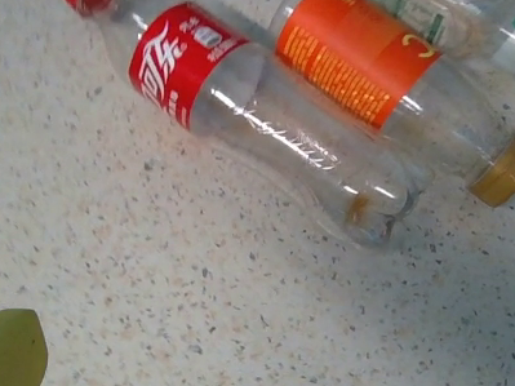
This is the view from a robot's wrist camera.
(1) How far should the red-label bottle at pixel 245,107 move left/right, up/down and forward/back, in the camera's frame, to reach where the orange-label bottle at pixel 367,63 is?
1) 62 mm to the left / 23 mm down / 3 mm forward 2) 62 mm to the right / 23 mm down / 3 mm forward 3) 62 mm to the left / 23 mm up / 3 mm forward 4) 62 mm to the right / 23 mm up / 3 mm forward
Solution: 4)
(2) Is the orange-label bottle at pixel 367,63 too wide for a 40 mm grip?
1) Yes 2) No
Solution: 1)
